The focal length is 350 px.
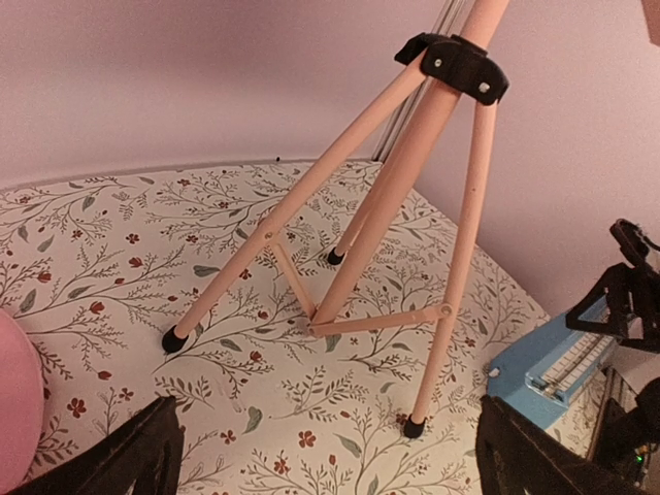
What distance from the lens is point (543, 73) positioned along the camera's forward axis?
549 millimetres

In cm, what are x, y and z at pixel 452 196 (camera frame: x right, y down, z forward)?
(28.4, -10.6, 76.1)

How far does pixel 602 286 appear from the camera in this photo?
259mm

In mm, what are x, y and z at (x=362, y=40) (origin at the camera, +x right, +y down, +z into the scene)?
(67, -388, 596)

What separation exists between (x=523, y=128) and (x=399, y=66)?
0.985 ft

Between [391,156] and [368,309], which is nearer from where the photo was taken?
[391,156]

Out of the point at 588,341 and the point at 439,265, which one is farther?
the point at 439,265

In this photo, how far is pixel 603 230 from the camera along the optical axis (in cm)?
52.2

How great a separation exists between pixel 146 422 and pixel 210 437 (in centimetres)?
20.8

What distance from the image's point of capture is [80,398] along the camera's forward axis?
0.724ft

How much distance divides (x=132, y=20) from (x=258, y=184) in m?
0.321

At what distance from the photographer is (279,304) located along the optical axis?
0.385m

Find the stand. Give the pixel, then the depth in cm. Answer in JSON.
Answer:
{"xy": [454, 64], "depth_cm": 17.8}

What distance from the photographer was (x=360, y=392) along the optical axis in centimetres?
33.2

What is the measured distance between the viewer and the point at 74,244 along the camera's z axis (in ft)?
1.082

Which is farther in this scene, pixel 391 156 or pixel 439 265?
pixel 439 265

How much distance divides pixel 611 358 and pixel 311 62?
83.0cm

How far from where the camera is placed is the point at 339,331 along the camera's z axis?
1.019 feet
